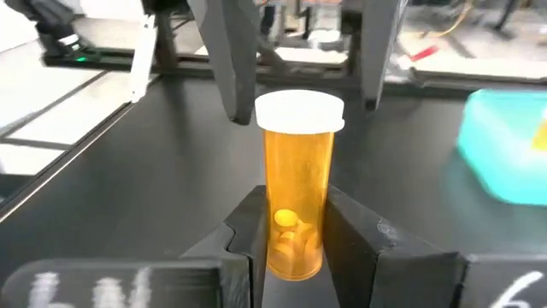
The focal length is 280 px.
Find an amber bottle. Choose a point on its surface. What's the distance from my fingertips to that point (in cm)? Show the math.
Where the fingertips would meet: pixel (299, 199), depth ≈ 10.9 cm
Amber bottle: pixel (296, 185), depth ≈ 7.9 cm
Forward = object depth - fingertip depth = 7.9 - 10.9 = -3.0 cm
Right of the fingertips ≈ -0.4 cm
Down from the fingertips ≈ -0.9 cm
Straight-line distance = √(forward² + right² + down²) = √((-3.0)² + (-0.4)² + (-0.9)²) = 3.2 cm
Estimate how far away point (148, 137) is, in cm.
37.1
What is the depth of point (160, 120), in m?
0.41
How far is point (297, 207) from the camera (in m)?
0.08
